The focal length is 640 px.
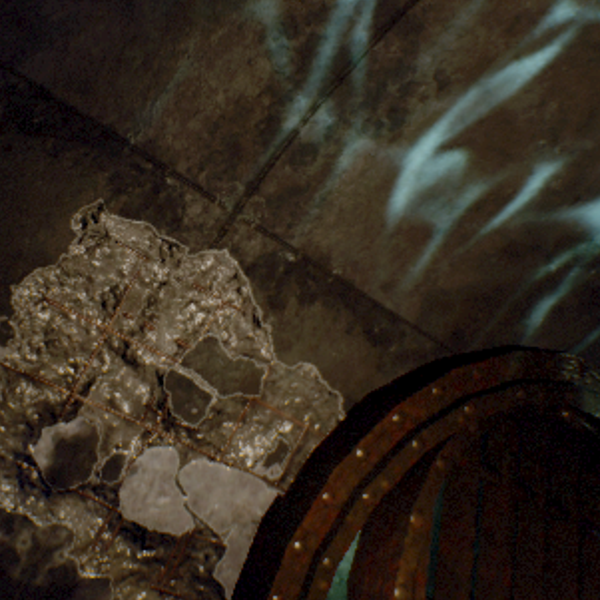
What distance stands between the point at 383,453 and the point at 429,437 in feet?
0.79

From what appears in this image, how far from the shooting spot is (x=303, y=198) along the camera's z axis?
2901 mm

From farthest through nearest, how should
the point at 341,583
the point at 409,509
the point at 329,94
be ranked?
the point at 341,583 → the point at 409,509 → the point at 329,94

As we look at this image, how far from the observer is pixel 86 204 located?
2495 mm

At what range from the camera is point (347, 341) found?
10.8 feet

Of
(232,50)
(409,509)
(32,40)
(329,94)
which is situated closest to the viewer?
(32,40)

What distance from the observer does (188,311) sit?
9.34ft

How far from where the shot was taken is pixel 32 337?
99.3 inches

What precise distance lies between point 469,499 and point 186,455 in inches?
56.6

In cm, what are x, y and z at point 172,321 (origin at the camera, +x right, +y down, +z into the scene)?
(-58, 9, 282)

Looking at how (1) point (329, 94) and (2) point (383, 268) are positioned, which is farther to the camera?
(2) point (383, 268)

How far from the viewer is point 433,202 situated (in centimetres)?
311

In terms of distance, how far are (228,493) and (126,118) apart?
183cm

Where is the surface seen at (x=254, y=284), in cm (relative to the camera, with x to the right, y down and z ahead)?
(-23, -8, 296)

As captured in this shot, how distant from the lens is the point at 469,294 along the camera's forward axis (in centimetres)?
348

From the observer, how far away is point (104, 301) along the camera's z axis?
264cm

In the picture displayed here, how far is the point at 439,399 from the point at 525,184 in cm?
112

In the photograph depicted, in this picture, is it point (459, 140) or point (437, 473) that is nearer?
point (459, 140)

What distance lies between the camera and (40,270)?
8.12ft

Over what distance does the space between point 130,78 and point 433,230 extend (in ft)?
5.30

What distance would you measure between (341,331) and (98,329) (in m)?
1.21

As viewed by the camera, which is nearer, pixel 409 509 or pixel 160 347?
pixel 160 347

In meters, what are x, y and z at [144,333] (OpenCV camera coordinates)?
(-0.69, 0.14, 2.77)
